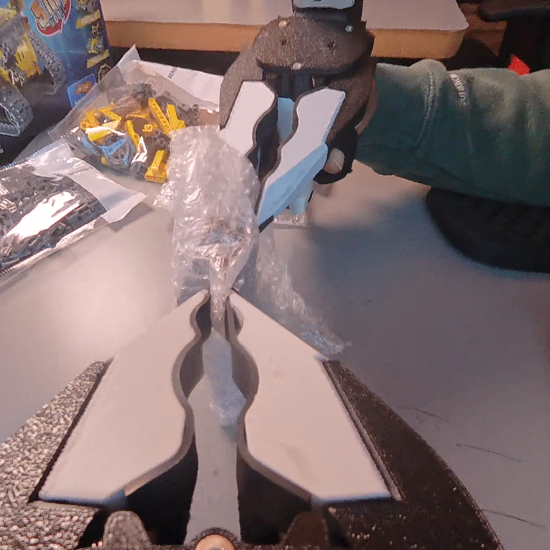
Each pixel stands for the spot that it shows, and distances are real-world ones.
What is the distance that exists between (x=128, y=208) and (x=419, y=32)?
0.459 meters

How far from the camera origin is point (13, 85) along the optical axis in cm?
42.0

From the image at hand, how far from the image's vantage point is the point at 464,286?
336 millimetres

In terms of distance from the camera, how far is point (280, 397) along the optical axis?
83 mm

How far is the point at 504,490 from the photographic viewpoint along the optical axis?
0.723ft

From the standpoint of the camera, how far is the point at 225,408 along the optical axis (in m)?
0.209

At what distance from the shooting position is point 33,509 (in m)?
0.050

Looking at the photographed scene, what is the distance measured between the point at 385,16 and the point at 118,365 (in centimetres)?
65.8

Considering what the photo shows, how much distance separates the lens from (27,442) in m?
0.063

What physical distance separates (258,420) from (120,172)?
0.419m

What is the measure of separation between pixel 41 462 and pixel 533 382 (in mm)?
318

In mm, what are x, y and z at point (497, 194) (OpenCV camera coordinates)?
(196, -66, 372)

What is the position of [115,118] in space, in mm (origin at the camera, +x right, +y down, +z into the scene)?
(-190, -178, 426)

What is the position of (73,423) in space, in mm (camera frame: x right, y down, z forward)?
(-44, 32, 68)

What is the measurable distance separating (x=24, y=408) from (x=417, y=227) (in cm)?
38.2

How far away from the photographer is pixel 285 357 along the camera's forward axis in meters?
0.097

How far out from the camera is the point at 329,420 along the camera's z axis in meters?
0.078

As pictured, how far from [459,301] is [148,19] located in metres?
0.573
